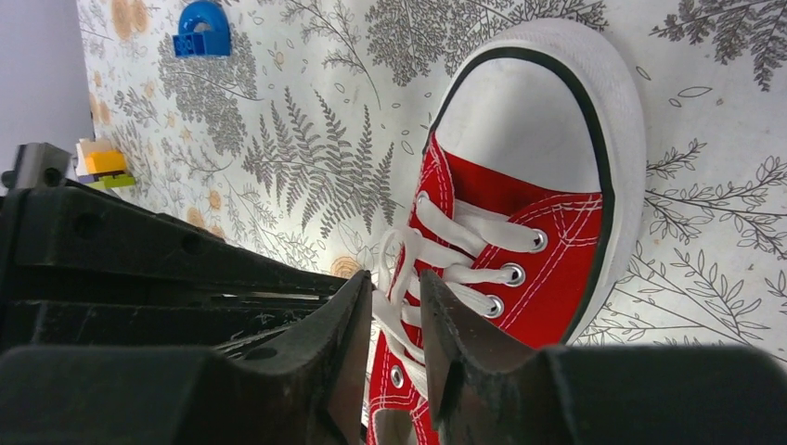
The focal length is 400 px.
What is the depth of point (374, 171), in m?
0.240
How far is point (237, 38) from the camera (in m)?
0.289
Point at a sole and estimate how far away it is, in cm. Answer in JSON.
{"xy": [553, 42], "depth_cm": 12.7}
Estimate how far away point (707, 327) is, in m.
0.155
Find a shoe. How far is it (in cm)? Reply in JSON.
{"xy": [522, 227], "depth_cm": 14.5}
